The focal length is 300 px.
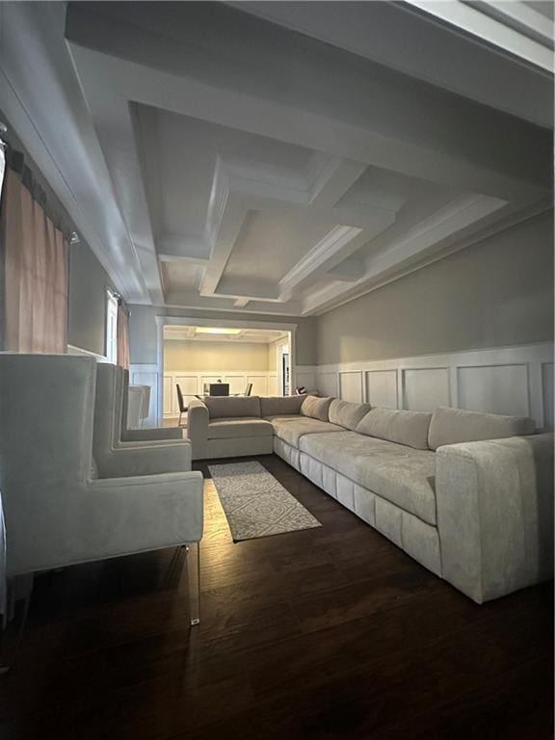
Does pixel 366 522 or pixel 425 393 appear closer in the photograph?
pixel 366 522

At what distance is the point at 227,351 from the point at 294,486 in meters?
6.45

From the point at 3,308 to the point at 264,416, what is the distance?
3.77m

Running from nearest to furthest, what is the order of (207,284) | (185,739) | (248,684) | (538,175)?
(185,739) < (248,684) < (538,175) < (207,284)

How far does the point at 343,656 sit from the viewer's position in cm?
111

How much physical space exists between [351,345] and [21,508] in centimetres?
437

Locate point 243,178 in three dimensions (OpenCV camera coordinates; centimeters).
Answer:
(-23, -130, 203)

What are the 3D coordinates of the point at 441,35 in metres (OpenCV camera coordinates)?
(0.51, -1.04, 0.93)

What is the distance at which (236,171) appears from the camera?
201 cm

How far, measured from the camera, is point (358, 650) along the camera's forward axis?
1.13 m

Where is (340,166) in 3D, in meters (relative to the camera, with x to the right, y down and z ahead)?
(0.39, -1.27, 1.85)

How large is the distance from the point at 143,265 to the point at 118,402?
77.3 inches

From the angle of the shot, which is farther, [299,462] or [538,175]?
[299,462]

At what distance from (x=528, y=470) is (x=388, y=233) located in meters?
2.42

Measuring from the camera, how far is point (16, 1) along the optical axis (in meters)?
1.06

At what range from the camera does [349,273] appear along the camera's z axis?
12.3ft

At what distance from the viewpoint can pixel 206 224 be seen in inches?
117

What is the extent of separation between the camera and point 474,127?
1657 mm

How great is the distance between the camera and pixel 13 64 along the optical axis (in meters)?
1.29

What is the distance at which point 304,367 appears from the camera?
5996mm

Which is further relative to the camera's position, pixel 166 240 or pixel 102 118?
pixel 166 240

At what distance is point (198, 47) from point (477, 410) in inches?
123

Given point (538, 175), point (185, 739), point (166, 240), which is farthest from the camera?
point (166, 240)
